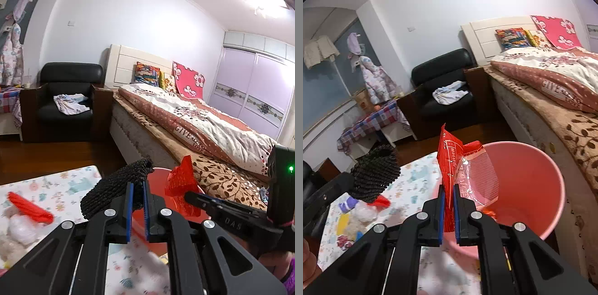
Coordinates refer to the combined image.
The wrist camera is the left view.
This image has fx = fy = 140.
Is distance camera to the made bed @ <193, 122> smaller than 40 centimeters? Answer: no
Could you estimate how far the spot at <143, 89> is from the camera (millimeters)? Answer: about 1319 millimeters
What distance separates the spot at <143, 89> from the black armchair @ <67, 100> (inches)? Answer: about 30.0 inches
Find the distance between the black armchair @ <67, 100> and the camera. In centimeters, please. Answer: about 111.5 centimeters
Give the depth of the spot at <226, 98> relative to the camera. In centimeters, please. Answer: about 248.0 centimeters
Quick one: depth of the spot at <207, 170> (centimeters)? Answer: about 50.2 centimeters
